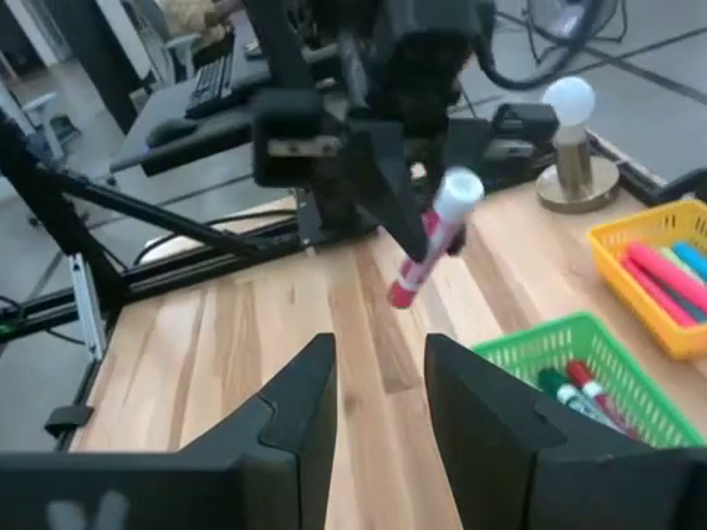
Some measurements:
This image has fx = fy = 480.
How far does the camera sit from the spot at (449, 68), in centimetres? 26.2 cm
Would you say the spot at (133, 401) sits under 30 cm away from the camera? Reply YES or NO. NO
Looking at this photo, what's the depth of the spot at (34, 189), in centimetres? 57.6 cm
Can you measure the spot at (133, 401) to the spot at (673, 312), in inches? 22.0 in
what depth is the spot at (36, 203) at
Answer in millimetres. 587 mm
